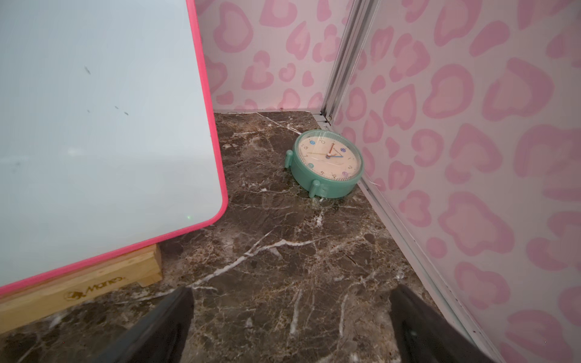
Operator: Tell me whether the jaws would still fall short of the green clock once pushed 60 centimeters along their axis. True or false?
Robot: False
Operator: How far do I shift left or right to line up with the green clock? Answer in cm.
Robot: right by 5.7
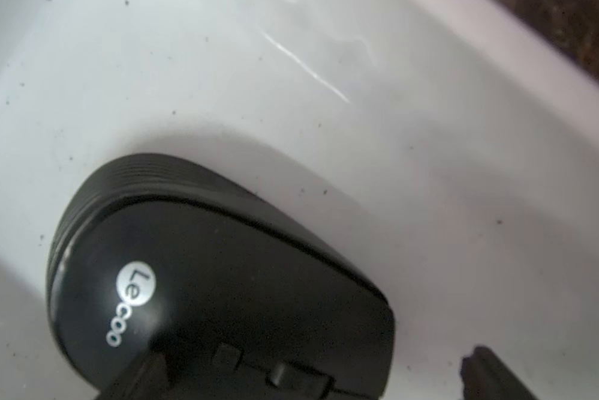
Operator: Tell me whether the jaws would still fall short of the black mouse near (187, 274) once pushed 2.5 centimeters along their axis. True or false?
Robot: False
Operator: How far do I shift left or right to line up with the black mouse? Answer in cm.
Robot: left by 3.0
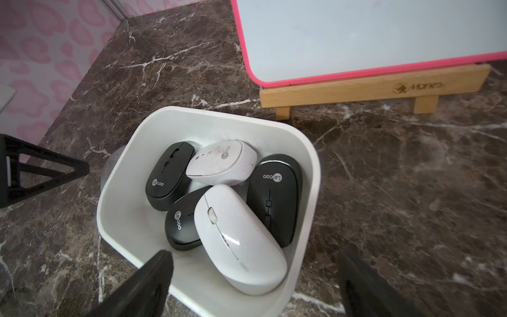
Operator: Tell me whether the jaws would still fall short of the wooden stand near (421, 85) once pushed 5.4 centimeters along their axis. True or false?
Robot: True
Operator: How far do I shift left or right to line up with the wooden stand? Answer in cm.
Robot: right by 14.9
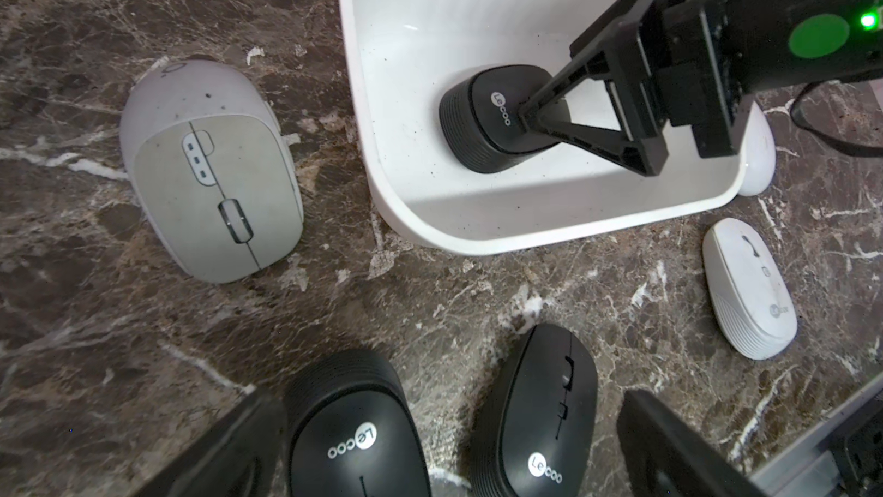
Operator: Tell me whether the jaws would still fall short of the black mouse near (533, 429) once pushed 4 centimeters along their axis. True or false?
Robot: True
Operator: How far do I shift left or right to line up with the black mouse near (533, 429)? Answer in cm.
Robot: right by 4.2
